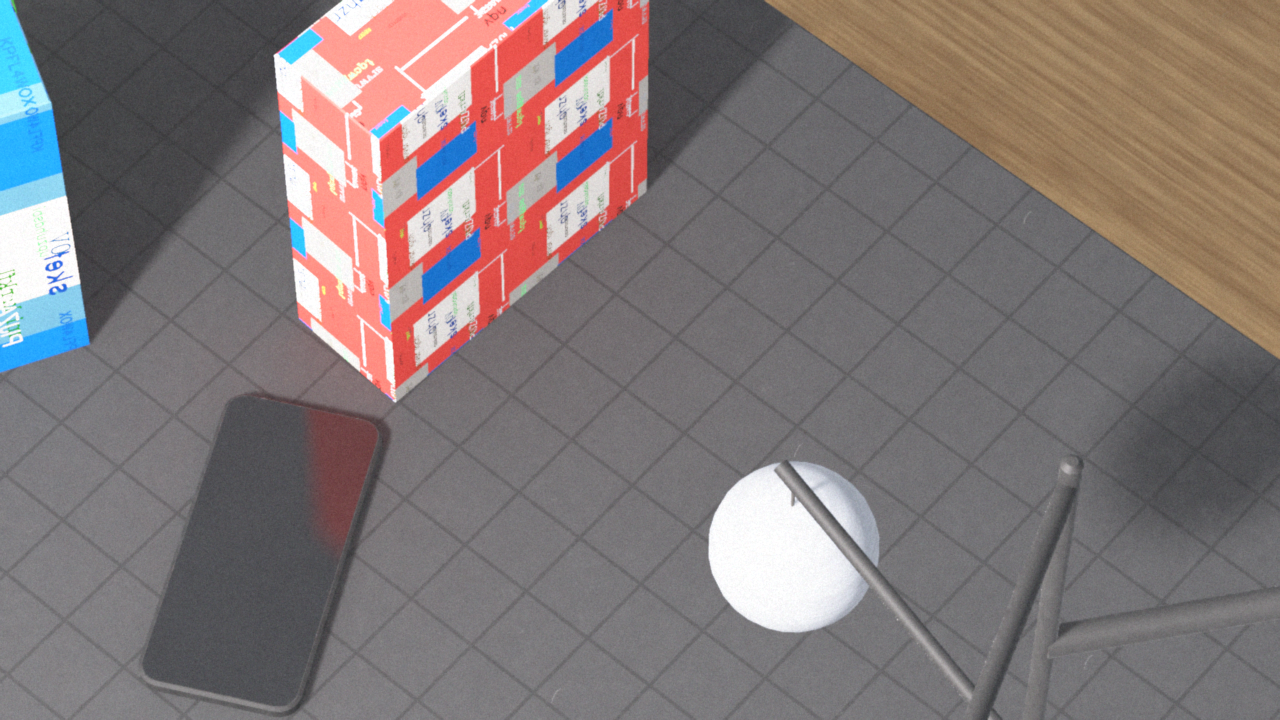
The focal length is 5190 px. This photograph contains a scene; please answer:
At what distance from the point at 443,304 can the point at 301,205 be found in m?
0.085

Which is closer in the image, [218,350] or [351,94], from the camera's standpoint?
[351,94]

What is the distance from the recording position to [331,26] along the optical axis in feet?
7.223

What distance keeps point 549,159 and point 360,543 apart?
0.190 metres

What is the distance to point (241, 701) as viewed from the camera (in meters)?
2.260

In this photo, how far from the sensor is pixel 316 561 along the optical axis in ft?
7.535

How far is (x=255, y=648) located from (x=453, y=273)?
0.619 ft

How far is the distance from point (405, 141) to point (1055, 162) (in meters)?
1.311

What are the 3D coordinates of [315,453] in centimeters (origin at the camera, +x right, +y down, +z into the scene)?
(-14.5, 4.2, 232.6)

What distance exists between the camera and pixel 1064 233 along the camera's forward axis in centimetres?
240.0

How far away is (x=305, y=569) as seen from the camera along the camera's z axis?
7.528ft

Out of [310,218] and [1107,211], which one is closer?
[310,218]

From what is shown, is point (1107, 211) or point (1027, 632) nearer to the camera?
point (1027, 632)

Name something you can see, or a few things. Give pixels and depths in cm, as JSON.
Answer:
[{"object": "phone", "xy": [261, 556], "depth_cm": 229.8}, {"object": "box", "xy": [452, 163], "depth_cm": 223.7}]

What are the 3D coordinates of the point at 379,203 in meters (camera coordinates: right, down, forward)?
(-0.111, -0.067, 2.213)

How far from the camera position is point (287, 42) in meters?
2.454

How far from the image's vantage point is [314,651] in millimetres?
2274

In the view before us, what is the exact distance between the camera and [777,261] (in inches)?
94.14
